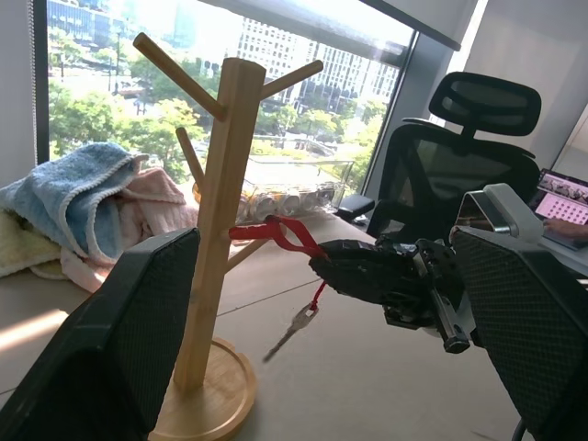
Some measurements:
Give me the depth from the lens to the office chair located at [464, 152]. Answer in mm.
1146 mm.
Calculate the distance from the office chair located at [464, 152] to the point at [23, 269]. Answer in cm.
116 cm.
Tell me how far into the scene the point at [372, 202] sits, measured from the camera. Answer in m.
1.05 m.
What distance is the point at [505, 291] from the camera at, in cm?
8 cm.
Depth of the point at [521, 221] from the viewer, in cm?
22 cm.
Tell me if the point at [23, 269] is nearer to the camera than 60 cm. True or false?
True.
